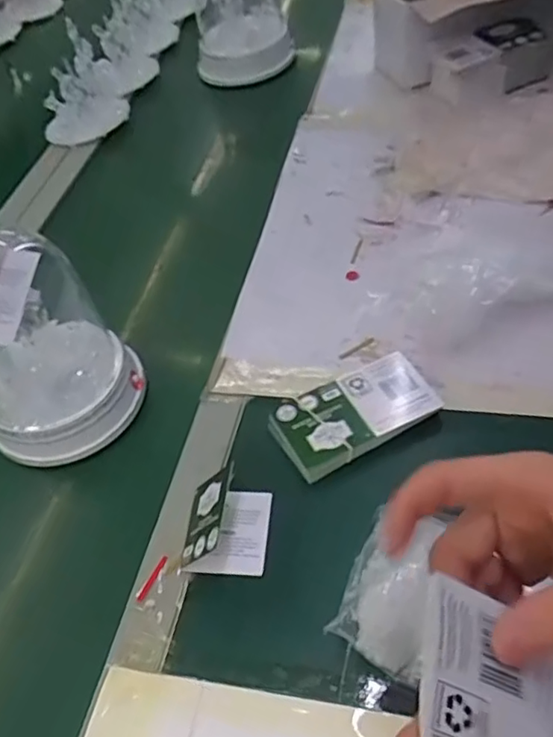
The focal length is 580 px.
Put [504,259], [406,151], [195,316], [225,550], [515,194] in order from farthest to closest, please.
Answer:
[195,316] → [406,151] → [515,194] → [504,259] → [225,550]

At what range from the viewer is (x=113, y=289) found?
1072mm

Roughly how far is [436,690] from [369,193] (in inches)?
24.14

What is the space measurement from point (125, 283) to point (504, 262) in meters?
0.703

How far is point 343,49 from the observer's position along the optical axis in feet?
3.245

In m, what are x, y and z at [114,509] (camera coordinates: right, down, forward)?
(-0.174, 0.154, 0.604)

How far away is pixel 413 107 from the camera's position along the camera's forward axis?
84.2cm

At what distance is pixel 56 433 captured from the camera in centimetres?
50.2

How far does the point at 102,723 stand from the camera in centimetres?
35.3

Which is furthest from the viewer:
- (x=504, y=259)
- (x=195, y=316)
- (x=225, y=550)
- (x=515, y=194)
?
(x=195, y=316)

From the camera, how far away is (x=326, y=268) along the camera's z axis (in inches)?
25.56

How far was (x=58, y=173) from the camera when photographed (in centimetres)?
91.7

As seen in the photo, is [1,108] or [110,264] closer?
[110,264]

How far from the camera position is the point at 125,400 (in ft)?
1.795

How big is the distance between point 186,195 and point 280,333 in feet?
1.811

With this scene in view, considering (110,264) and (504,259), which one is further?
(110,264)

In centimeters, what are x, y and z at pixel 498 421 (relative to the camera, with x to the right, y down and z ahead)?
(18.1, 4.7, 48.5)

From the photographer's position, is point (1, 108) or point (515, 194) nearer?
point (515, 194)

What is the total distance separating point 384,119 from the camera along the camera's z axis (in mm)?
829

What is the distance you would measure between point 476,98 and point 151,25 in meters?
0.569

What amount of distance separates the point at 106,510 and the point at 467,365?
387 mm

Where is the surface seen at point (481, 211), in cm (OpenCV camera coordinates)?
(21.8, -16.1, 66.8)

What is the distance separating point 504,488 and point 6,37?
4.391ft
